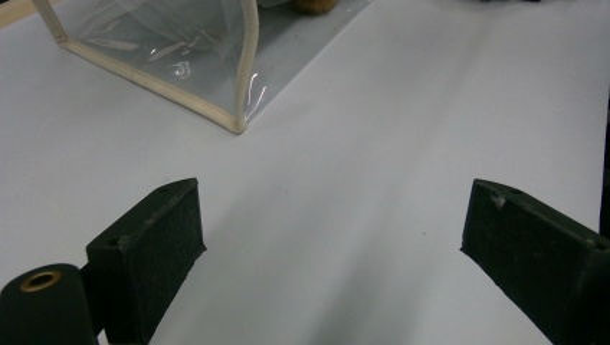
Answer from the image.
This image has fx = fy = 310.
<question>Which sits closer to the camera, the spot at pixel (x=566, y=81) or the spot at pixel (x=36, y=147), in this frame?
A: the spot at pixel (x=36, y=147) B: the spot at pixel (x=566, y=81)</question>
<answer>A</answer>
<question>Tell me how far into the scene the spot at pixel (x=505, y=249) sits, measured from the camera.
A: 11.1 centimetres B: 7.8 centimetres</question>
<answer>B</answer>
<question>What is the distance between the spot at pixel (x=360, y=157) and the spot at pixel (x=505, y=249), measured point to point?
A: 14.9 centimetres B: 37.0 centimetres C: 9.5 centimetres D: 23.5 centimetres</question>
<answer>A</answer>
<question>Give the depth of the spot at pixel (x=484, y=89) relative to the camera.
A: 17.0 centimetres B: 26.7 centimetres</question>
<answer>B</answer>
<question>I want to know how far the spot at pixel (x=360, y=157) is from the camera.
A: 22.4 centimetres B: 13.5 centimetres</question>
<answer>A</answer>
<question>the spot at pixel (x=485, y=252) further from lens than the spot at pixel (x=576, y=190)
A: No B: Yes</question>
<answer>A</answer>
